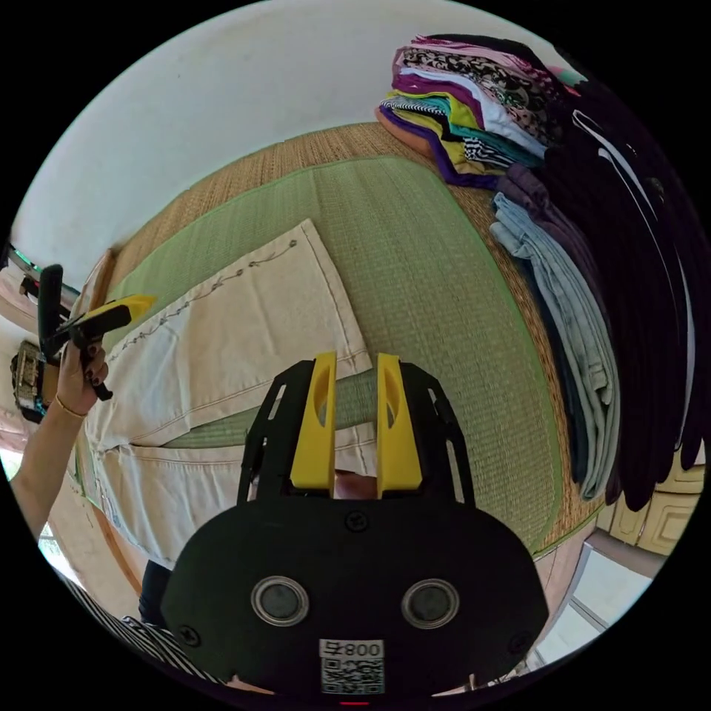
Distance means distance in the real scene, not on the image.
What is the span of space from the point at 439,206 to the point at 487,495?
36.9cm

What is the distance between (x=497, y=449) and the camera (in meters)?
0.167

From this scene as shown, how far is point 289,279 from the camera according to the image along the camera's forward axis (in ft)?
0.768

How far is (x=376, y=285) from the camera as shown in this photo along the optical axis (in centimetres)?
22.0

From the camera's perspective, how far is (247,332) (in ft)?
0.737

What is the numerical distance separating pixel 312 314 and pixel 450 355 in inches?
5.94

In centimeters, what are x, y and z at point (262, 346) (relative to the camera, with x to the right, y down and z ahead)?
(-11.0, -1.6, 21.8)

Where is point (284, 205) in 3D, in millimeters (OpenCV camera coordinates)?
(-126, -258, 273)

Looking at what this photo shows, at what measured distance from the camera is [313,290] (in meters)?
0.226

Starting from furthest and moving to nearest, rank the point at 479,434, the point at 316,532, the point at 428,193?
the point at 428,193 > the point at 479,434 > the point at 316,532

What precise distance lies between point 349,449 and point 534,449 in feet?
0.642

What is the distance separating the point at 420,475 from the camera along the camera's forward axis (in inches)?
2.39

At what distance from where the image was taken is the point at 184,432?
20.7cm

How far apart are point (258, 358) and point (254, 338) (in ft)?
0.081

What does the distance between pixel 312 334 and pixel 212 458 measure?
7.56 inches

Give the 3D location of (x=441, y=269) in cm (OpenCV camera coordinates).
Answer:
(9.5, -10.6, 21.6)

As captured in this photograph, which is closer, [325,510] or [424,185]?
[325,510]

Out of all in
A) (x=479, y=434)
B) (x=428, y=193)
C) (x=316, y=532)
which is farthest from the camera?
(x=428, y=193)

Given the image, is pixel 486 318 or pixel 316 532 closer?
pixel 316 532

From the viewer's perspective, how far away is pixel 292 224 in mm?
259

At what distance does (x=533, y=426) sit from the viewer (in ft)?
0.542

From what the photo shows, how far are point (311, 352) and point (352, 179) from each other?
0.307m

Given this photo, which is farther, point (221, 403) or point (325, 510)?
point (221, 403)
